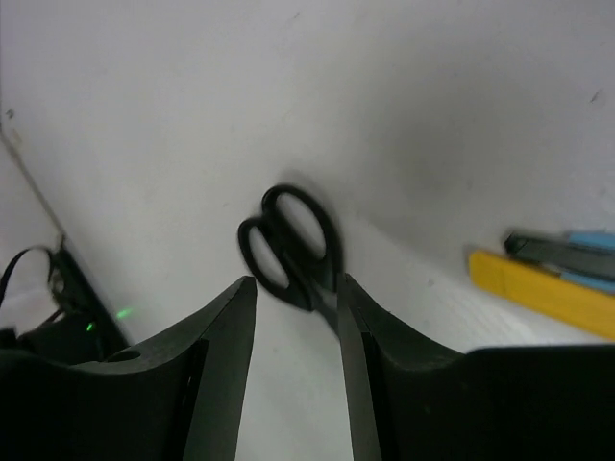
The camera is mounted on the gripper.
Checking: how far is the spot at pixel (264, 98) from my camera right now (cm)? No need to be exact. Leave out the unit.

19

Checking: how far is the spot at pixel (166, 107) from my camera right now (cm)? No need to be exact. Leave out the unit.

25

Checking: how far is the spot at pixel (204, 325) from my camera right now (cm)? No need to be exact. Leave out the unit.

9

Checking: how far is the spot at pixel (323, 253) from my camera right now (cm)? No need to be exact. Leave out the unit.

19

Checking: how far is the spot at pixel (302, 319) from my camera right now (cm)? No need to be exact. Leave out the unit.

22

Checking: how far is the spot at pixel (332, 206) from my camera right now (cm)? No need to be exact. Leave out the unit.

18

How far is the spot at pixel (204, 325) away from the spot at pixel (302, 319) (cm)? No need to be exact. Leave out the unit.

13

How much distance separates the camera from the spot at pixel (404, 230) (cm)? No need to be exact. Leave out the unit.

16

